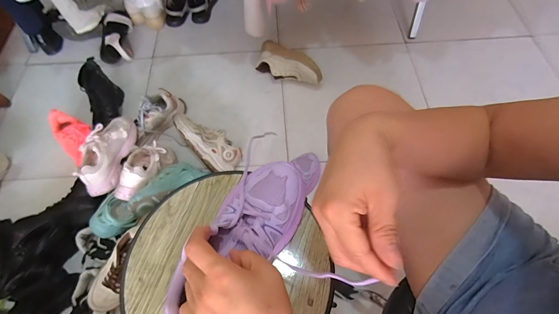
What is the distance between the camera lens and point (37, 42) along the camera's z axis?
1075 millimetres

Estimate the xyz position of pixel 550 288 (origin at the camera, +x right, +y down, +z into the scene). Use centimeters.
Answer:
(28.1, 13.6, 30.3)

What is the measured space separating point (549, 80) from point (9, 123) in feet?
6.14

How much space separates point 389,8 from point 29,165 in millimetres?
1301

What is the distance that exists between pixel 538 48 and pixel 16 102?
191.0cm

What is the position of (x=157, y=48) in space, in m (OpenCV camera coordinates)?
(-0.495, -0.439, 1.180)

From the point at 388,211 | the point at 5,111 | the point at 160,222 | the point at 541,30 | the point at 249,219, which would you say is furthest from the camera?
the point at 541,30

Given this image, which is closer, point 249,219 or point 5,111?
point 249,219

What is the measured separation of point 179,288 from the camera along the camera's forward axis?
0.988ft

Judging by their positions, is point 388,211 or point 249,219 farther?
point 249,219

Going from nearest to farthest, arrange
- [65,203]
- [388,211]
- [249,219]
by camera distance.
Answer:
1. [388,211]
2. [249,219]
3. [65,203]

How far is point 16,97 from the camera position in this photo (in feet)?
3.31

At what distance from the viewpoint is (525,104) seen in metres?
0.32

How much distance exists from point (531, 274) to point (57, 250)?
36.28 inches

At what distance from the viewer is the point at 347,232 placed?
0.23 meters

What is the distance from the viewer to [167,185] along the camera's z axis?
0.72m

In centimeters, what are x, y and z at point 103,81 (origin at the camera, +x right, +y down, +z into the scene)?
(-56.0, -24.1, 93.2)

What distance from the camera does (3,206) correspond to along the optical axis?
84.8 cm

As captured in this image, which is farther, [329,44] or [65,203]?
[329,44]

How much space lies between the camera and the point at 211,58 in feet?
3.48

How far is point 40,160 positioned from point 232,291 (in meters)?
0.99

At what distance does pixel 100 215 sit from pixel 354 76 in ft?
2.85

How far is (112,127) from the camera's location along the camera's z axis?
2.712 feet
